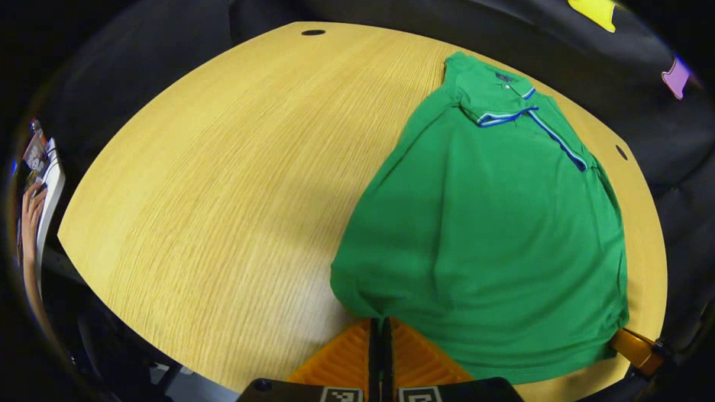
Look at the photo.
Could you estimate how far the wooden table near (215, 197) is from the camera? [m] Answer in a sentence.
The distance from the camera to the wooden table near (215, 197) is 0.185 m.
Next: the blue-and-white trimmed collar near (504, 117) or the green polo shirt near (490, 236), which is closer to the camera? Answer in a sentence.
Weighing the blue-and-white trimmed collar near (504, 117) against the green polo shirt near (490, 236) for camera distance, the nearer is the green polo shirt.
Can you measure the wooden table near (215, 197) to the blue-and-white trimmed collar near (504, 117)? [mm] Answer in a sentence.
The wooden table near (215, 197) and the blue-and-white trimmed collar near (504, 117) are 345 mm apart.
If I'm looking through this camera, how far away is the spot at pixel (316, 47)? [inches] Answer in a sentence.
Measured from the camera, the spot at pixel (316, 47) is 14.2 in away.
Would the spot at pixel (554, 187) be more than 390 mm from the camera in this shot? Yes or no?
no
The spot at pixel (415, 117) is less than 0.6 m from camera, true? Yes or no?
yes
